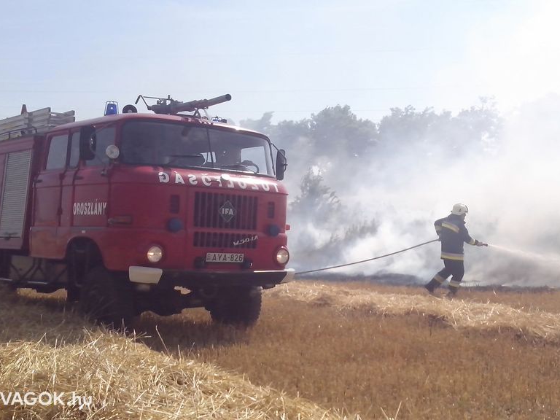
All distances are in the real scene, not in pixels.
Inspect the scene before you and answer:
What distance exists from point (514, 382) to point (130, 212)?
439cm

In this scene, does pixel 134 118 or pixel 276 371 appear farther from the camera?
pixel 134 118

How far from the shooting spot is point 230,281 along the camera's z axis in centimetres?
774

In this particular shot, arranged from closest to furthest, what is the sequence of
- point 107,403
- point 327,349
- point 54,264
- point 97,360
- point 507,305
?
point 107,403 → point 97,360 → point 327,349 → point 54,264 → point 507,305

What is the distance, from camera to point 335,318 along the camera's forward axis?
9.75m

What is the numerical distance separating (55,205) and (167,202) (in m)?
2.07

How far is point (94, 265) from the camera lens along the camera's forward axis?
8.07 metres

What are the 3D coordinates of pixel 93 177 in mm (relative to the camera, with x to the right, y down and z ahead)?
(-2277, -397, 7822)

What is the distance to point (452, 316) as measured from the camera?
935 cm

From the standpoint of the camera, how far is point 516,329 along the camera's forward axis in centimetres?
844

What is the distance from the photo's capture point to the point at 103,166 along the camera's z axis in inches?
305

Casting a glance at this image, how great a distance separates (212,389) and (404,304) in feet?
20.1

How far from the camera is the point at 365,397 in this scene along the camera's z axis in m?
5.36

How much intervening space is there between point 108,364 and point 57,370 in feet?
1.36

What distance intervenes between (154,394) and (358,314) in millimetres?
5965

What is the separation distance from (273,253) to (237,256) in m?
0.61

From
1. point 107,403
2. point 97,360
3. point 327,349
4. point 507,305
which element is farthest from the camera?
point 507,305

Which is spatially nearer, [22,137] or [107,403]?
[107,403]

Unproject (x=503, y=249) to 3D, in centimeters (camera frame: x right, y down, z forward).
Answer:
(635, 111, 1823)

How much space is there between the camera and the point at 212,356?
6688 mm

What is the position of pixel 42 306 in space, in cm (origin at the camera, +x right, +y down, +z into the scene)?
(-319, 130, 860)

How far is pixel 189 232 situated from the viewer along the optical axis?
7.48m
